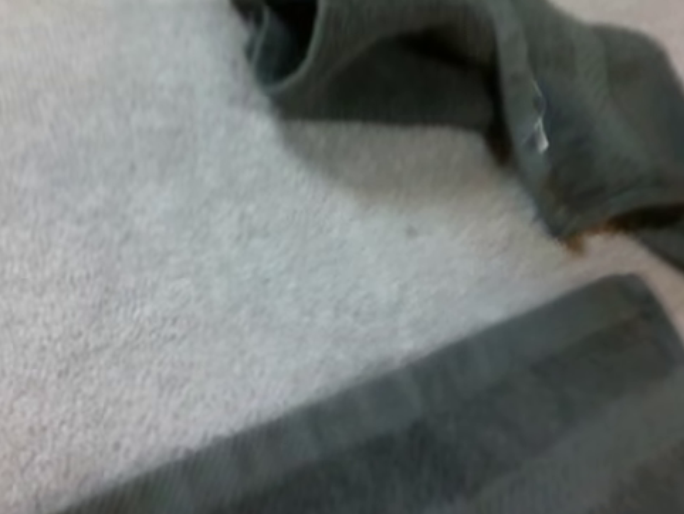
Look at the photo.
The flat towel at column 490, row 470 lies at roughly 24.2 centimetres from the camera.
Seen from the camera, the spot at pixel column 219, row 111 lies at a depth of 28.7 centimetres.
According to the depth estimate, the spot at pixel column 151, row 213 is 26.0 centimetres from the camera.
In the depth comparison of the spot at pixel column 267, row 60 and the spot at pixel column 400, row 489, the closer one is the spot at pixel column 400, row 489.
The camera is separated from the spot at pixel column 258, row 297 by 26.2 centimetres.
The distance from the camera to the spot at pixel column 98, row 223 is 25.1 centimetres.
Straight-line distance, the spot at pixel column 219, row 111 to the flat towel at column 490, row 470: 14.3 centimetres.
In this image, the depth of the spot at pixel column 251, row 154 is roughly 28.4 centimetres.
